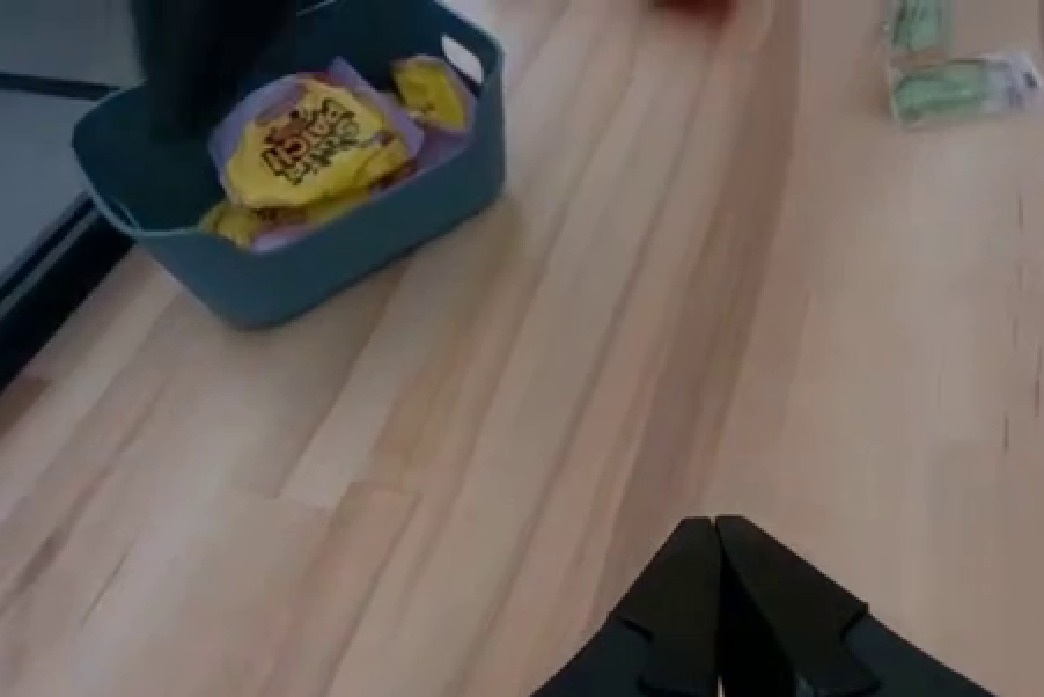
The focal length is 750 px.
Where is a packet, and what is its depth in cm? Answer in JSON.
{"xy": [987, 84], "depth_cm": 35.0}
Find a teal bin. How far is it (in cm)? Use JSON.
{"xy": [149, 174], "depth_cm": 29.8}
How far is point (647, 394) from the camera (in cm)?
26.7
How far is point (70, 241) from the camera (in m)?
0.308
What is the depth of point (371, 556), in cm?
23.8
